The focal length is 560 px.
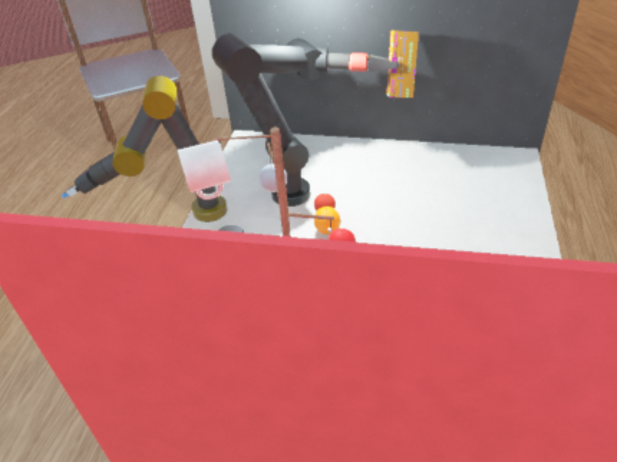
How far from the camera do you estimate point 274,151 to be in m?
1.179

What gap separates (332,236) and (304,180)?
0.315 meters

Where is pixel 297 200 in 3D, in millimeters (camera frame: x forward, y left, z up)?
(1721, 33, 96)

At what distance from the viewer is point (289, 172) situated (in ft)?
5.432

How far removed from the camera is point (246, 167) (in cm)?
191.3

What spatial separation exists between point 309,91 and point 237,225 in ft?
1.947

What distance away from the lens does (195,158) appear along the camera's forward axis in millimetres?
1039

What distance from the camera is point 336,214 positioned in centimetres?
159.4

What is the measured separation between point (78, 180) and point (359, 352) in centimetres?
101.9

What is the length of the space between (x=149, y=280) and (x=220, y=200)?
0.844m

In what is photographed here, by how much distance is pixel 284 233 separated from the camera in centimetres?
133.1

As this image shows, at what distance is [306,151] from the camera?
1640mm

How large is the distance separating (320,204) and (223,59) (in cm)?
50.0

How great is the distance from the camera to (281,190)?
1.246m

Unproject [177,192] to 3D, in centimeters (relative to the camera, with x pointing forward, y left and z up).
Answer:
(290.0, 67.1, 19.6)

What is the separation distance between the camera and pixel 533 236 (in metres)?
1.574

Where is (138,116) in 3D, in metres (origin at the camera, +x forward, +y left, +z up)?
(1.486, 0.443, 0.299)
